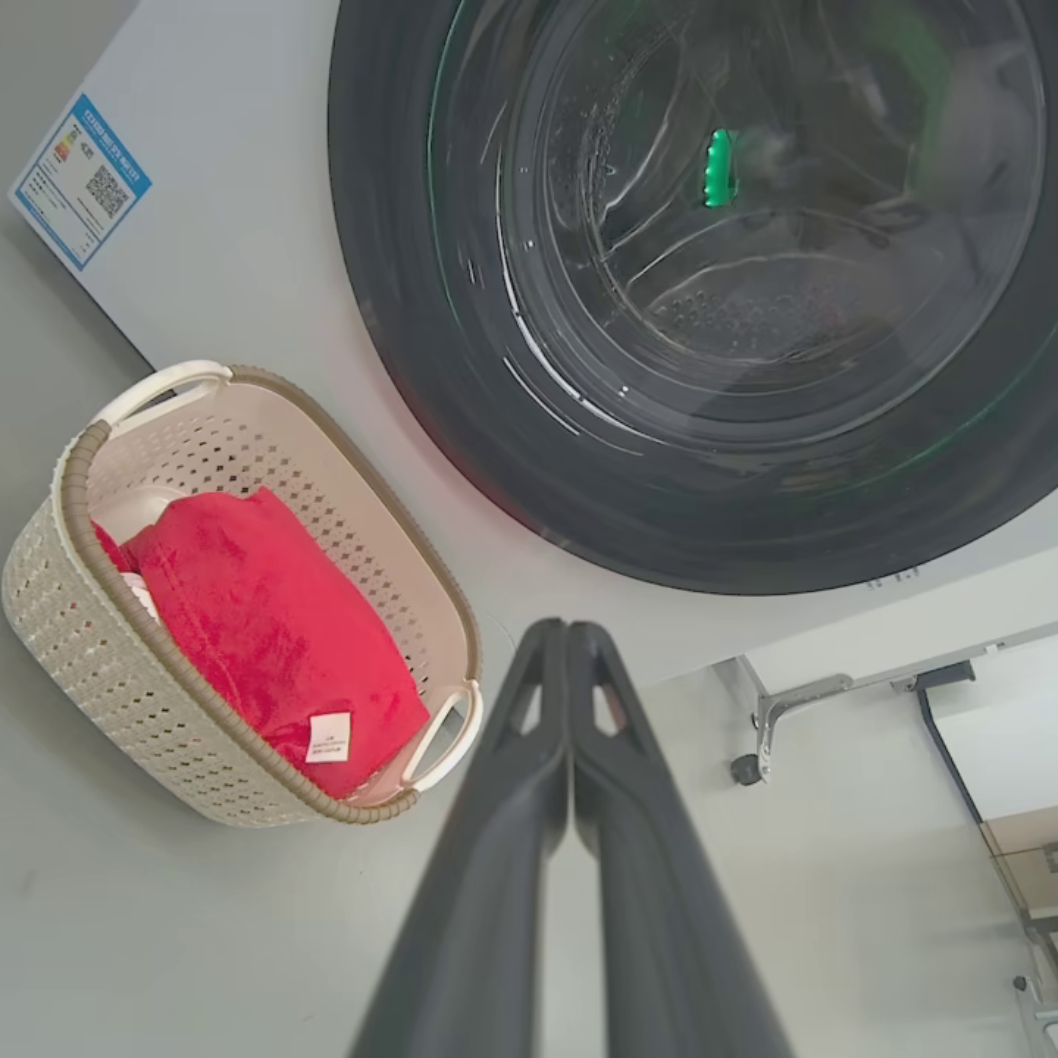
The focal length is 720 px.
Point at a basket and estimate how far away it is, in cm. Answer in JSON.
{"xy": [97, 645], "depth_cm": 35.3}
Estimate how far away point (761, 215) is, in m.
0.444
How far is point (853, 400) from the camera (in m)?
0.455
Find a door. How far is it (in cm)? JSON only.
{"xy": [804, 279], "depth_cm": 45.1}
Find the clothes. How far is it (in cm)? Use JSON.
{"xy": [259, 623], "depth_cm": 40.4}
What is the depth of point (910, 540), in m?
0.455
